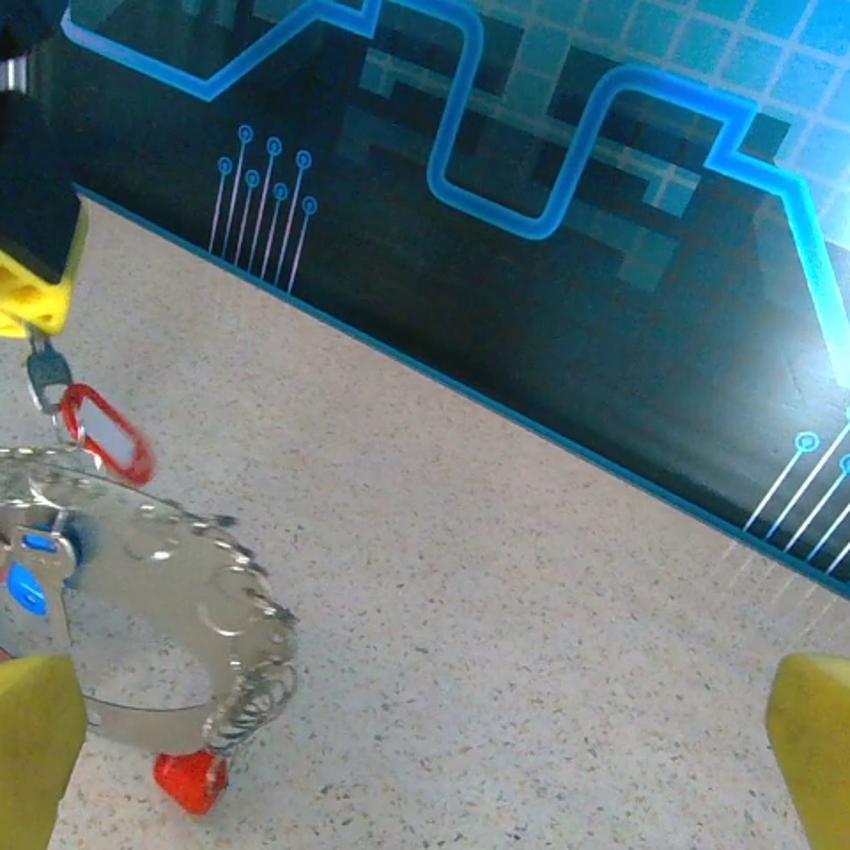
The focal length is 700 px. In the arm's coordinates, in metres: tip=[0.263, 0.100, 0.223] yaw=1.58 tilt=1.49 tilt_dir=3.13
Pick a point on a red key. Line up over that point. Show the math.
Red key: pixel (85, 408)
Going straight down, the gripper lands: below the picture
Gap right in the picture ≈ -0.100 m
Gap up in the picture ≈ 0.146 m
Picture right, in the arm's axes = (cos(yaw), sin(yaw)) = (cos(1.58), sin(1.58)) = (-0.009, 1.000)
Picture up, in the arm's axes = (-sin(yaw), cos(yaw)) = (-1.000, -0.009)
Move = gap right · picture right + gap up · picture up = -0.100 · (-0.009, 1.000) + 0.146 · (-1.000, -0.009) = (-0.145, -0.101) m
Target = tip + move = (0.263, 0.100) + (-0.145, -0.101) = (0.118, -0.001) m
Distance to move = √((-0.145)² + (-0.101)²) = 0.177 m
Lined up already (within 0.02 m)? 0.177 ≥ 0.02, so no
